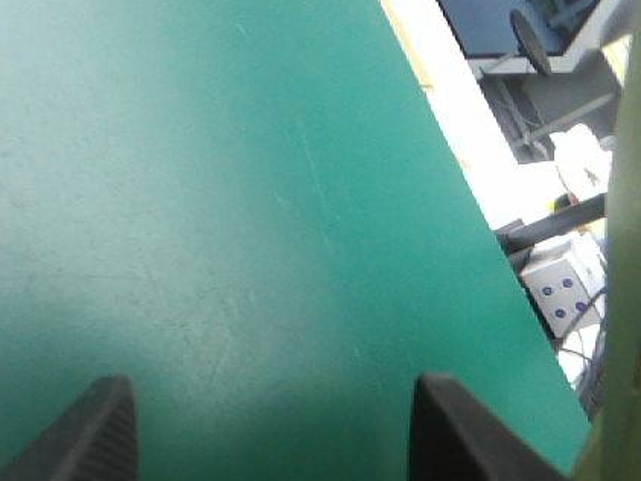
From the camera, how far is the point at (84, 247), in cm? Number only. 31.6
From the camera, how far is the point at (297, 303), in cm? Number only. 43.3
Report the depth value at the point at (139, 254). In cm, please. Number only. 34.2
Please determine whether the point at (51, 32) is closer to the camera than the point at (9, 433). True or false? False
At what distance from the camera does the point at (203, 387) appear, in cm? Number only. 34.5
